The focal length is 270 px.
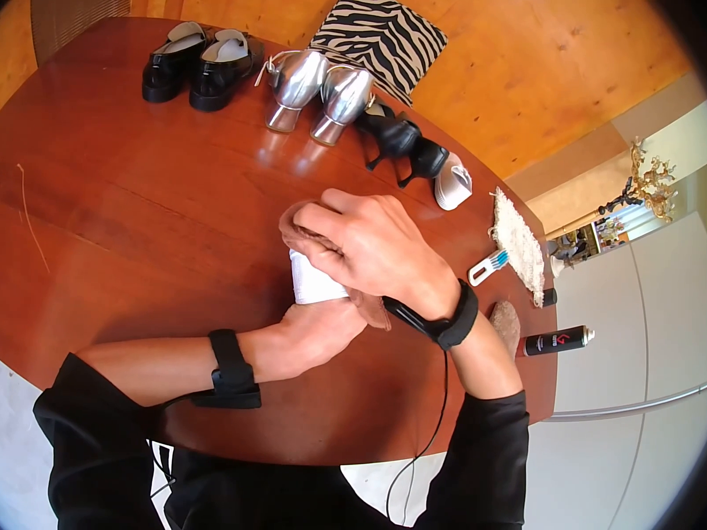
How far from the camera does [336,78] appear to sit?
331mm

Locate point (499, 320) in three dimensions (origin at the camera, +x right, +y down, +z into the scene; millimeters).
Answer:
(302, 111, 491)

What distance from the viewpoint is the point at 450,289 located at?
21.0 cm

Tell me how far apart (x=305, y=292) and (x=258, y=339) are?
0.061m

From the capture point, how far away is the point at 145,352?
16.2 centimetres

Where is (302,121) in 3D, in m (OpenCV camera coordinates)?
(-0.081, -0.245, 0.409)

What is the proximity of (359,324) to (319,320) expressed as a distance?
40 mm

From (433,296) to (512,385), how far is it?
0.157m

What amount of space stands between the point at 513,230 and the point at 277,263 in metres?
0.666

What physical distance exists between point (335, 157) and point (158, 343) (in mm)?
380

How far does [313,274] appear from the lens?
0.242m

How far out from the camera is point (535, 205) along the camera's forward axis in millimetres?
1381

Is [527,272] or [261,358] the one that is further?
[527,272]

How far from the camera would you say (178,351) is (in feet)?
0.572

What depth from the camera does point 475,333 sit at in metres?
0.221

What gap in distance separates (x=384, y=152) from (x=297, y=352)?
1.043ft

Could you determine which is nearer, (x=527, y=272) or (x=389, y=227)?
(x=389, y=227)

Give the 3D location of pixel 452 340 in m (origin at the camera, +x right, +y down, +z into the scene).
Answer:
(0.083, 0.062, 0.207)

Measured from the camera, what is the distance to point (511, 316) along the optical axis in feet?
1.671

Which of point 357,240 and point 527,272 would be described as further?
point 527,272

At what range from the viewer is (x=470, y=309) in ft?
0.690
